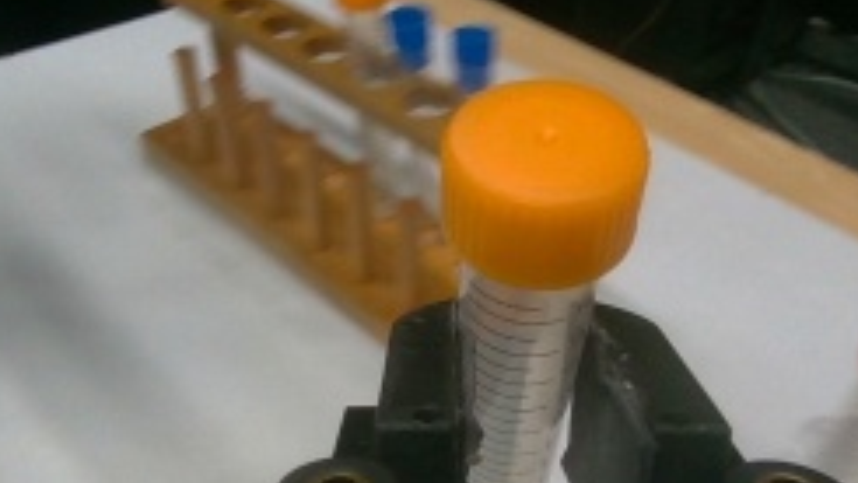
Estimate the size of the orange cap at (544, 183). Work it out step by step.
True size ~ 1.8 cm
Edge pixels: (544, 82), (544, 288)
Size in the image = 288 - 82 = 206 px
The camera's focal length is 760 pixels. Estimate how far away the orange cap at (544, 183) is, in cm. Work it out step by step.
Distance = focal length * true size / size in the image = 760 * 1.8 / 206 = 6.6 cm
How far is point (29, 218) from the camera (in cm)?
37.1
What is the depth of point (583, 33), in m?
1.534
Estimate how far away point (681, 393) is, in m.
0.077
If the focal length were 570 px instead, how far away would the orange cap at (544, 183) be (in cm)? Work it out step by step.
Distance = focal length * true size / size in the image = 570 * 1.8 / 206 = 5.0 cm
